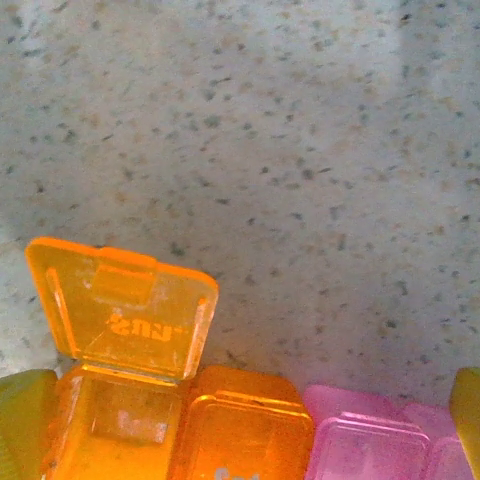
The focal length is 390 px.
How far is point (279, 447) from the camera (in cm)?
9.3
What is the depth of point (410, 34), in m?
0.106
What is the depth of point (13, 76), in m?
0.098
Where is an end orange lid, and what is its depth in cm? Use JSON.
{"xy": [124, 310], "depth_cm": 8.4}
